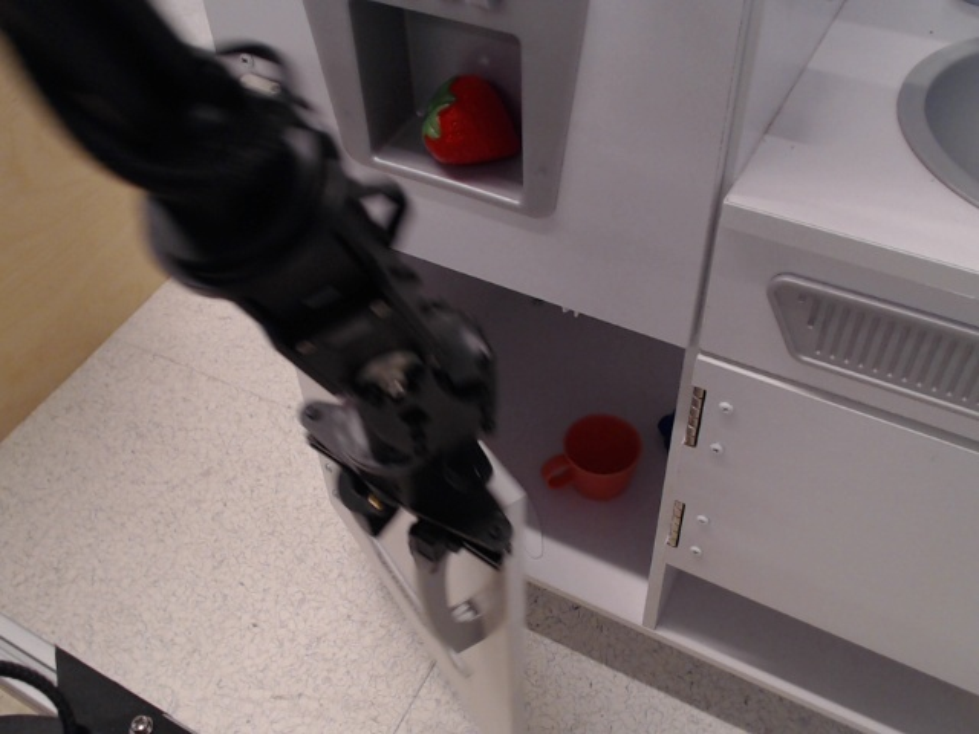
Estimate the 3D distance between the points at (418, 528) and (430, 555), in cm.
1.9
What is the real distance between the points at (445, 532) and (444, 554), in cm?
1.5
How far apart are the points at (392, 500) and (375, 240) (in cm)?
15.7
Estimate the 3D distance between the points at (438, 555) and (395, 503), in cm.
3.5
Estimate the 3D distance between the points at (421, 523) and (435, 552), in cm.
1.3
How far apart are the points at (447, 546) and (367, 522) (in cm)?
5.2
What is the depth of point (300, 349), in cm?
24.0
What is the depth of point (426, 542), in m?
0.377
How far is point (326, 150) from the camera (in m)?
0.201
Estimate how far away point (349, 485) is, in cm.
38.5
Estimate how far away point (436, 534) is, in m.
0.375
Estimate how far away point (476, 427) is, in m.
0.306
